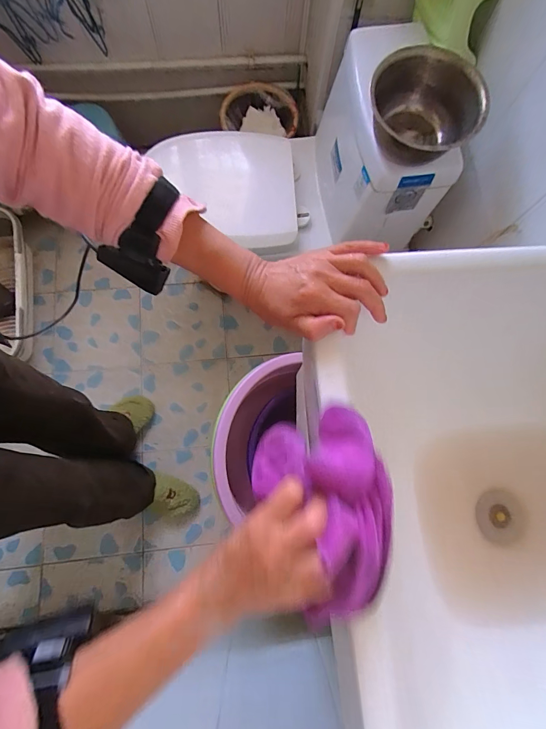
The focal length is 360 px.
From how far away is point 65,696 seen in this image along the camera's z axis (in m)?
0.250

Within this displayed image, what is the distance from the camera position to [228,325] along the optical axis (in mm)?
1312

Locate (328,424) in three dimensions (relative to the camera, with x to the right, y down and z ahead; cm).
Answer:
(4.9, 5.4, 31.9)

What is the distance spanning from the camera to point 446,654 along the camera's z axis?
0.412 metres

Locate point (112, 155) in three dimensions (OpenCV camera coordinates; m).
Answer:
(-0.134, -0.174, 0.297)

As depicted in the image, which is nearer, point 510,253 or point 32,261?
point 510,253

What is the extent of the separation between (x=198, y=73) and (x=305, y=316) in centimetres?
127.1

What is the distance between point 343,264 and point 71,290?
4.346 ft

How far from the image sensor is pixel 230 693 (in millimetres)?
711

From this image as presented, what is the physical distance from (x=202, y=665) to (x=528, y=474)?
2.492ft

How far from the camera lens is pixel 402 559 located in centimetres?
47.5

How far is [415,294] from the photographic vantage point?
15.82 inches

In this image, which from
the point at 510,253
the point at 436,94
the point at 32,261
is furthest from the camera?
the point at 32,261

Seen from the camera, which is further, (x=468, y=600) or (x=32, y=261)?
(x=32, y=261)

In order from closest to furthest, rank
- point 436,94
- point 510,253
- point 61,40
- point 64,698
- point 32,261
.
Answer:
point 64,698 < point 510,253 < point 436,94 < point 61,40 < point 32,261

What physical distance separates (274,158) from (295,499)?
931 millimetres

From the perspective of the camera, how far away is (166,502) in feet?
3.573

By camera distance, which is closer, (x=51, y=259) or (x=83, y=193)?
(x=83, y=193)

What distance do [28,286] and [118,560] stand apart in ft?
3.110

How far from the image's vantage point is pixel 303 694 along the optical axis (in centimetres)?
68.5

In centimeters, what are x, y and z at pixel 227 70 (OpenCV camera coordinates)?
(-14.5, -94.4, 114.3)

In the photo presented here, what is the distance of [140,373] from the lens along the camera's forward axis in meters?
1.249

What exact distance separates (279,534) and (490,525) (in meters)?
0.331
